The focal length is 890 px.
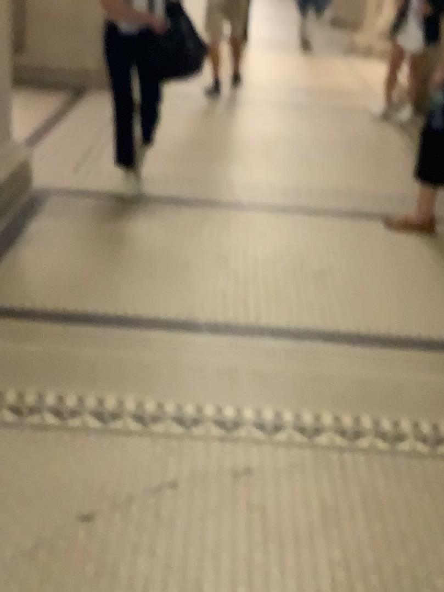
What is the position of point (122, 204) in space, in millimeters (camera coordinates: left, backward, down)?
(537, -4779, -491)

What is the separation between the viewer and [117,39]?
15.7ft

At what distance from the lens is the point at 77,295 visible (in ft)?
12.0

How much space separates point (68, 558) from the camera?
7.14 ft

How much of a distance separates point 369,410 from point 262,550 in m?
0.83

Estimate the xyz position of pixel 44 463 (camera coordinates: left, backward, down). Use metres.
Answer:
(0.50, -2.54, 0.47)

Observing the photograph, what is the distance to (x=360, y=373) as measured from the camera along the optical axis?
10.5 ft

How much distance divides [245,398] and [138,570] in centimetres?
92

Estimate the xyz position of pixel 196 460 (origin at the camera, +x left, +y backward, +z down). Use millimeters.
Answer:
(74, -2615, 471)

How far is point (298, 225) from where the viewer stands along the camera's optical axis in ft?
15.1

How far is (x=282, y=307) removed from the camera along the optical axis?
12.0 ft

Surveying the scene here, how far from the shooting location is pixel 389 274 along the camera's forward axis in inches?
161

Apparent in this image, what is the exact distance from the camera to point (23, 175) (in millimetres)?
4596

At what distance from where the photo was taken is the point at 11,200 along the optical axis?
4.45m
